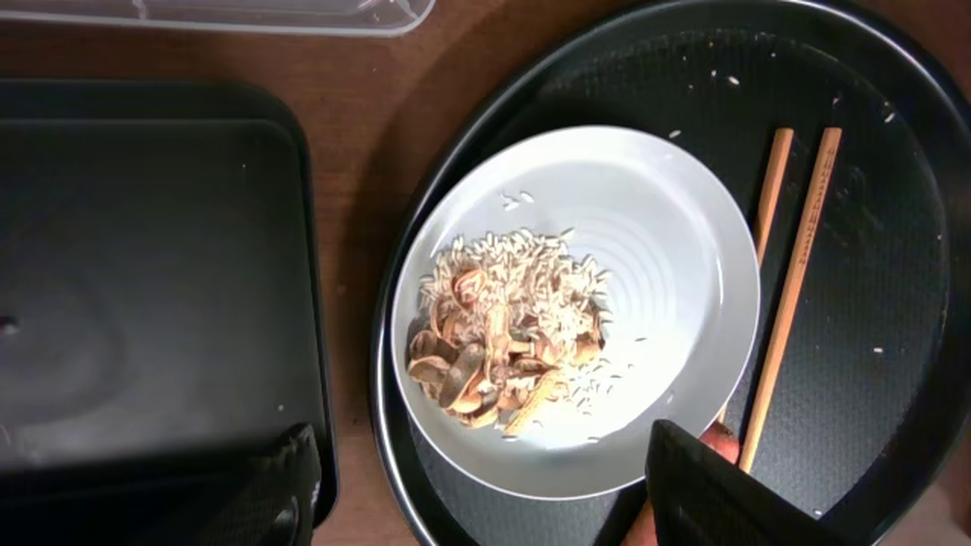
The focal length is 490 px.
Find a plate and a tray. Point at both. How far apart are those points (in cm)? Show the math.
Plate: pixel (618, 187), depth ≈ 24.0 cm
Tray: pixel (703, 73), depth ≈ 24.1 cm
Difference across the image ≈ 7.1 cm
Depth difference = 24.1 − 24.0 = 0.1 cm
Total distance = √(difference across the image² + depth difference²) = √(7.1² + 0.1²) = 7.1 cm
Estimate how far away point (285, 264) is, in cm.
22.2
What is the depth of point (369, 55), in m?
0.213
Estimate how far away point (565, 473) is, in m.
0.265
